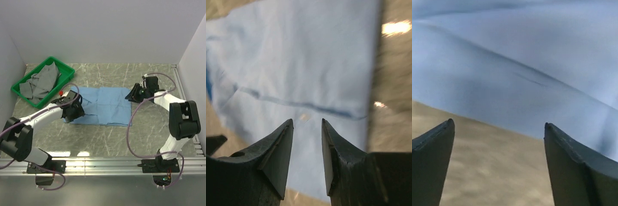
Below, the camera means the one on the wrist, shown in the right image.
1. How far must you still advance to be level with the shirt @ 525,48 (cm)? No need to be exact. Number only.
6
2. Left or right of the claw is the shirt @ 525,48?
right
